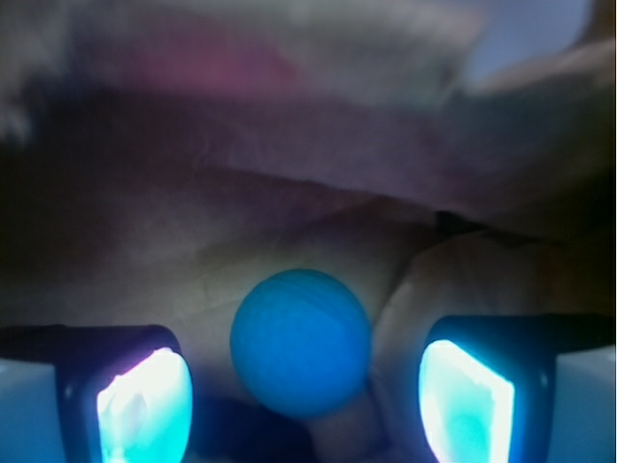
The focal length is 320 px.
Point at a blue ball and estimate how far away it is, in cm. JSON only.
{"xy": [301, 330], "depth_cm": 8.4}
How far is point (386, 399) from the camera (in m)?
0.106
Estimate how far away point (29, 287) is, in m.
0.099
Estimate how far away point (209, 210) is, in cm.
10.7
